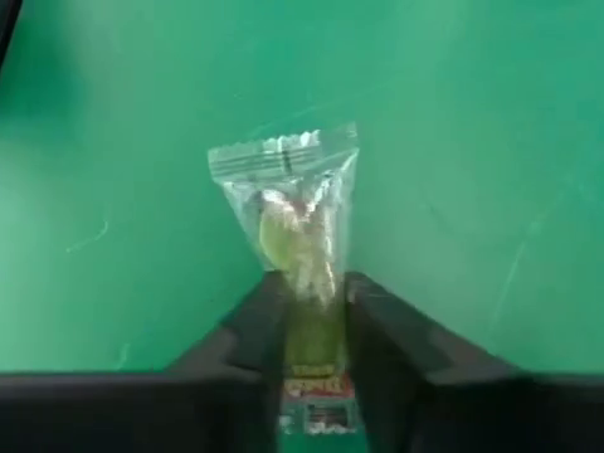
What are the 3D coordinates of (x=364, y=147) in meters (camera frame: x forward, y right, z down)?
(0.111, 0.016, -0.021)

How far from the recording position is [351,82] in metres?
0.11

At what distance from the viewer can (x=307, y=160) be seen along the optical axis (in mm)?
108

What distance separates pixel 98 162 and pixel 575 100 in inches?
5.09

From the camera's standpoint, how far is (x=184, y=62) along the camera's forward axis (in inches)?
4.53

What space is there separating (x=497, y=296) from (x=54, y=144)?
0.410 feet

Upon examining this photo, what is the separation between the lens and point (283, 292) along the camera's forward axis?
9.4 cm

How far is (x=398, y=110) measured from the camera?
4.42 inches

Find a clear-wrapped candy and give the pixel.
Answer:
(293, 206)

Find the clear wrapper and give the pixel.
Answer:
(311, 330)

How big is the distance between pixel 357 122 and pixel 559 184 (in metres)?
0.05

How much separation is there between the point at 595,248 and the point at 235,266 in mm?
90

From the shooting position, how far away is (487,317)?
0.10m

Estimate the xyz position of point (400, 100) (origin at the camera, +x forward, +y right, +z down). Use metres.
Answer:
(0.113, 0.026, -0.034)

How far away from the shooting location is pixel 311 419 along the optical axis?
10.0 centimetres

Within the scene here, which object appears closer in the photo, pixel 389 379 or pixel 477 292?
pixel 389 379

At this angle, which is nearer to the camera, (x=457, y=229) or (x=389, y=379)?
(x=389, y=379)

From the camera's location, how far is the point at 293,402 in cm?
9.8
